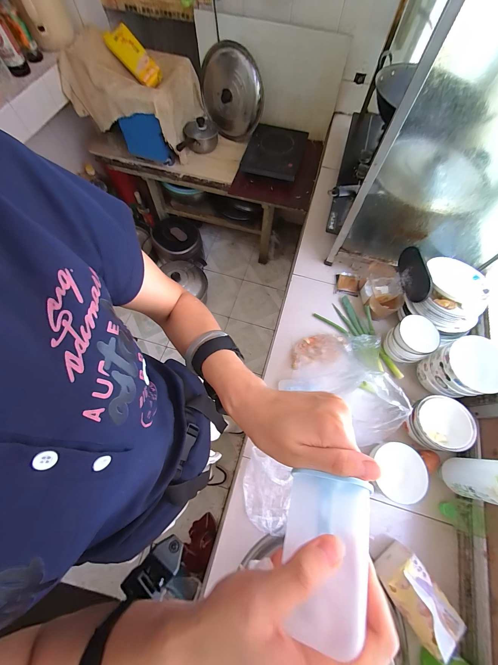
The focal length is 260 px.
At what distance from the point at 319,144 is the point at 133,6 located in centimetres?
103.0

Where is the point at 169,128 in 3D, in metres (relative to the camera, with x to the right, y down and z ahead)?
(-0.357, -0.915, 1.151)

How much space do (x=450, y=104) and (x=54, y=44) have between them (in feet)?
4.84

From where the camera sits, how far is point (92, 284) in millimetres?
203

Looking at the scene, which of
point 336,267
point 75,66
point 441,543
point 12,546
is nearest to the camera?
point 12,546

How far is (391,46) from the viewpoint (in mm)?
837

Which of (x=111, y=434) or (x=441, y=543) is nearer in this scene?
(x=111, y=434)

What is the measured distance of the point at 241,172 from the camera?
1193mm

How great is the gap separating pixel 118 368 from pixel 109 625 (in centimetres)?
22.8

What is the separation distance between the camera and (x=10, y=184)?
162mm

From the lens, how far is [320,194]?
1036 mm

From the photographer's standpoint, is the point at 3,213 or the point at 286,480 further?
the point at 286,480

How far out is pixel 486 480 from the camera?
0.50m

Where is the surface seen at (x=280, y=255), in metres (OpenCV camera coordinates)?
(0.212, -0.519, 1.722)

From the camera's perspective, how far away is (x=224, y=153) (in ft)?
4.34

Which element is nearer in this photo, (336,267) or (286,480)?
(286,480)

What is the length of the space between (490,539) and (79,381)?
833 mm

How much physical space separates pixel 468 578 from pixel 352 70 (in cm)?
163.3

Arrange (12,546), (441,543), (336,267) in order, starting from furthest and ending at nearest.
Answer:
1. (336,267)
2. (441,543)
3. (12,546)

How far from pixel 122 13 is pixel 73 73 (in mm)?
433

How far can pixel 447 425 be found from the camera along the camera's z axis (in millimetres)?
617

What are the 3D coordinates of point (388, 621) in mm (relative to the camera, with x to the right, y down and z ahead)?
(82, 169, 151)

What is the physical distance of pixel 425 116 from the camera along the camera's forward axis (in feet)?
1.53
